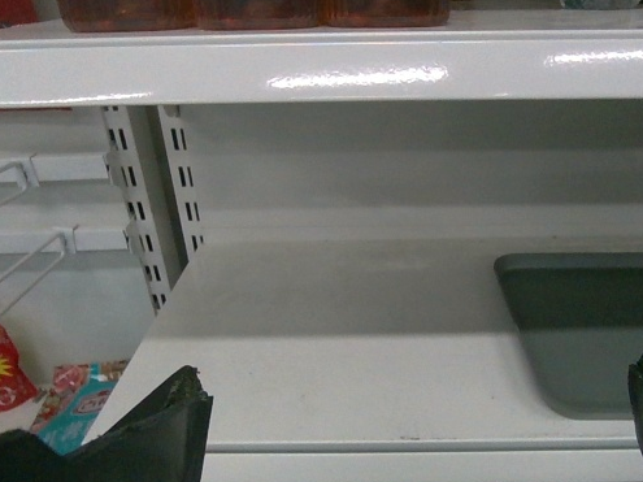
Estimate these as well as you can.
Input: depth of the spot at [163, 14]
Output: 27.0 cm
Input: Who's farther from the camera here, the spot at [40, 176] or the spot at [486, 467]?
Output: The spot at [40, 176]
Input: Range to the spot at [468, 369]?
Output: 44.6 cm
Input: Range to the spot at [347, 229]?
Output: 66.4 cm
